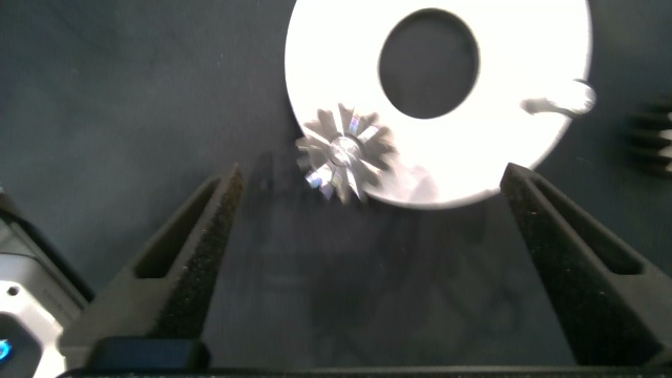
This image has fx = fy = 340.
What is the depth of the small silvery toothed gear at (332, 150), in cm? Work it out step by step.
Physical size: about 4.1 cm
Edges: (297, 141), (389, 166)
Size in pixels = sqrt((389 - 297)^2 + (166 - 141)^2) = 95 px
Distance = focal length * physical size / size in pixels = 340 * 4.1 / 95 = 14.7 cm
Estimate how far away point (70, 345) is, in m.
0.06
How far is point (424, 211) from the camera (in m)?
0.18
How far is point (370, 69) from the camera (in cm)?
15.9
